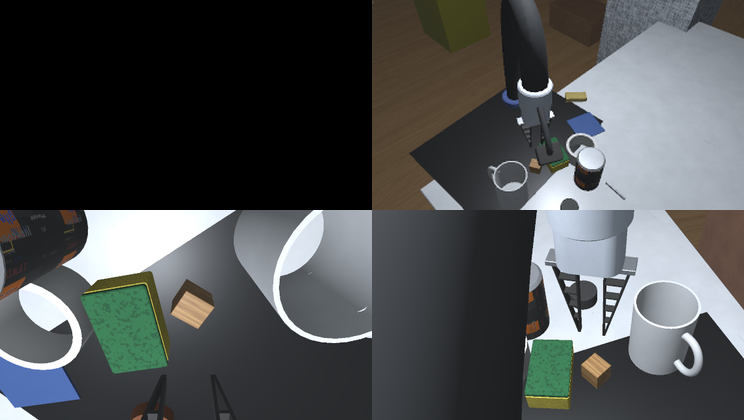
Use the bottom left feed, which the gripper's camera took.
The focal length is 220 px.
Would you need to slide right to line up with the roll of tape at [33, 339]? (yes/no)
No
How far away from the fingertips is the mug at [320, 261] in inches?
Approx. 6.1 in
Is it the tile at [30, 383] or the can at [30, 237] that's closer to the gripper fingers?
The can
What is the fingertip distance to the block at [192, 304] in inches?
Approx. 3.2 in
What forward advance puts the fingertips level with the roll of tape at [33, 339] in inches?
Approx. 3.6 in
